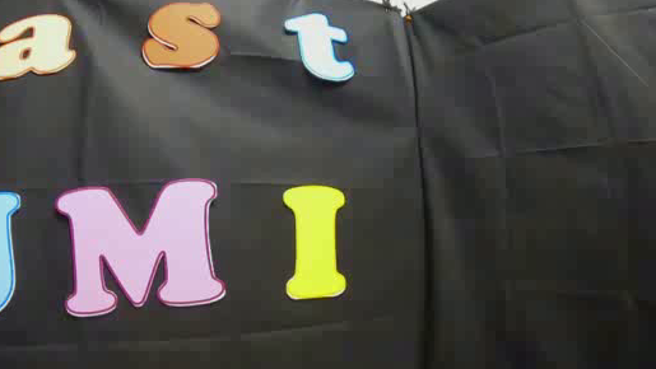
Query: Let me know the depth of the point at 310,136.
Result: 1095 mm or so.
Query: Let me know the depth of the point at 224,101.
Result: 1005 mm or so.
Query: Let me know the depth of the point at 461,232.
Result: 1140 mm or so.
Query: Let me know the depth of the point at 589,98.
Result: 898 mm or so.
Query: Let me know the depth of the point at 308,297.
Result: 966 mm or so.
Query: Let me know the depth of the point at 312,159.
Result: 1077 mm or so.
